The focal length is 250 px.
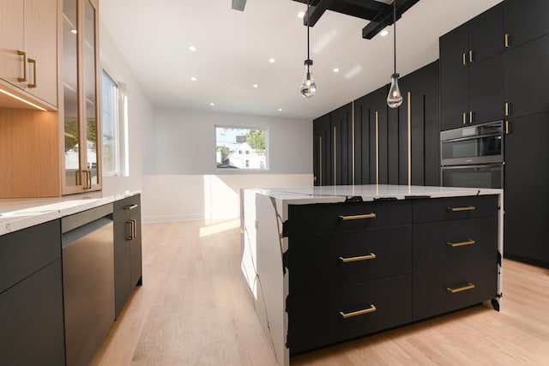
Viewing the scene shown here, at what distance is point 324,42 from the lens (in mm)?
3135

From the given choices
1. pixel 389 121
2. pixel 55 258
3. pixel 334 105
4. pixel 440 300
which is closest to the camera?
pixel 55 258

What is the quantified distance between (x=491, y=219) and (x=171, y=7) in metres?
3.20

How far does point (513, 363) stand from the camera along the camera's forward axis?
3.82 ft

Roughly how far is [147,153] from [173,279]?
369cm

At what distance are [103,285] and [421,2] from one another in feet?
11.2

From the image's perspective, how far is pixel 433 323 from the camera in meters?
1.48

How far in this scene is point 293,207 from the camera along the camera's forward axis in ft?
3.64

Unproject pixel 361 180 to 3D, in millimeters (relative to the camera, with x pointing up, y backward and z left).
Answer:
(57, -5527, -1914)

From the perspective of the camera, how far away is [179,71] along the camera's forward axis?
12.9ft

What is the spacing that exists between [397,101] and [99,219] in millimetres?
2266

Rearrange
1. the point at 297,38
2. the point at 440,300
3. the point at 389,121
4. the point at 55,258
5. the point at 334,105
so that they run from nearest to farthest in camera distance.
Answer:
the point at 55,258, the point at 440,300, the point at 297,38, the point at 389,121, the point at 334,105

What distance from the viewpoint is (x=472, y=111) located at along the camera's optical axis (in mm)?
2859

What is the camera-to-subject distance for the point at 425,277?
55.1 inches

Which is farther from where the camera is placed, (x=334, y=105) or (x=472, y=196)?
(x=334, y=105)

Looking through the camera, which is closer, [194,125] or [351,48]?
[351,48]

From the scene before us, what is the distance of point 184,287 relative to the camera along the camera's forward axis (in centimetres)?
206

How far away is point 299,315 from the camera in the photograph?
1134 millimetres

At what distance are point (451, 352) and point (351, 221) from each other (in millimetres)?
830

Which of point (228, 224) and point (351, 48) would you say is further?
point (228, 224)

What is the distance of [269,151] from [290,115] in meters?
1.13

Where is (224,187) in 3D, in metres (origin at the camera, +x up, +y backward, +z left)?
(-0.10, -5.64, 1.13)

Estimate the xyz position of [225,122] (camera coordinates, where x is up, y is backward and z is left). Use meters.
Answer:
(1.59, -6.58, 1.29)
